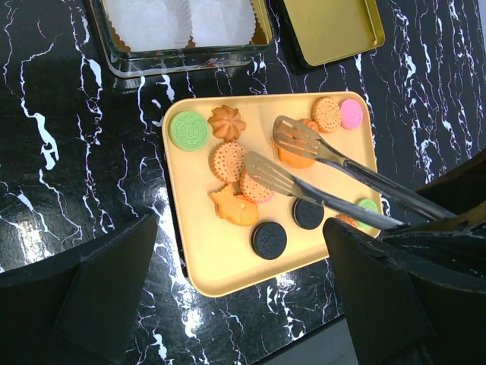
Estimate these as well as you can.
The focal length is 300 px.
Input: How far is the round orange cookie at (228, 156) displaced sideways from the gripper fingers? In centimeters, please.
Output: Estimate: 1.7 cm left.
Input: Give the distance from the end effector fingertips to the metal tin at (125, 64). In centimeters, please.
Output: About 21.9 cm.
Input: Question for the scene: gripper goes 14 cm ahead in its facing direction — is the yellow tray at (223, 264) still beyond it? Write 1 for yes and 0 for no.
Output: 0
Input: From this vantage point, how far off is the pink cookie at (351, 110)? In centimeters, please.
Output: Maybe 43.0 cm.
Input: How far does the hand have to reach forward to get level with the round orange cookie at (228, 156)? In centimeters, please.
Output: The round orange cookie at (228, 156) is 16.3 cm ahead.
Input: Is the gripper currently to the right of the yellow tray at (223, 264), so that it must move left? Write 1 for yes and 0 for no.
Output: 1
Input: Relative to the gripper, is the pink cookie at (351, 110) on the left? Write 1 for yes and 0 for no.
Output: 0
